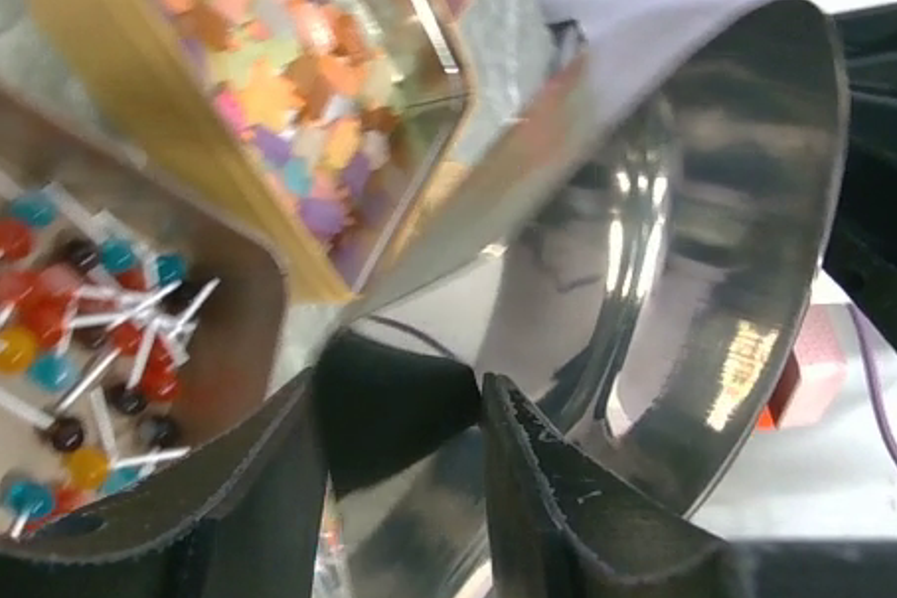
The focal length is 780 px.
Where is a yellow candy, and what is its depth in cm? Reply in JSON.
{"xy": [18, 342], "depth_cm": 26.1}
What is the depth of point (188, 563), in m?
0.07
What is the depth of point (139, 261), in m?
0.30
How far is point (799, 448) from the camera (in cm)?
143.0
